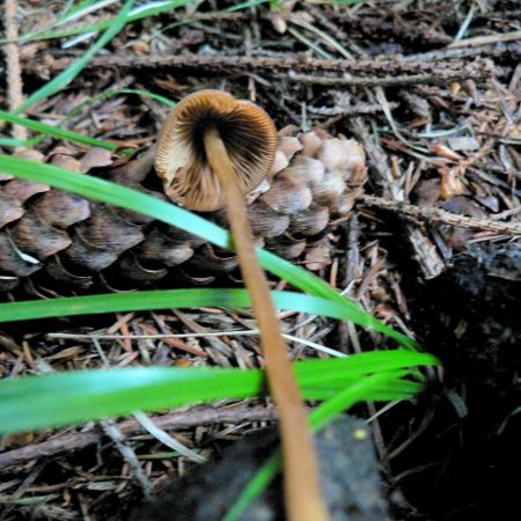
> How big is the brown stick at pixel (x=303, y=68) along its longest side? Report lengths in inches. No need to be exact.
5 inches
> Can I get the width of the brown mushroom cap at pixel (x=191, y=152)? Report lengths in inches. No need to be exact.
1 inch
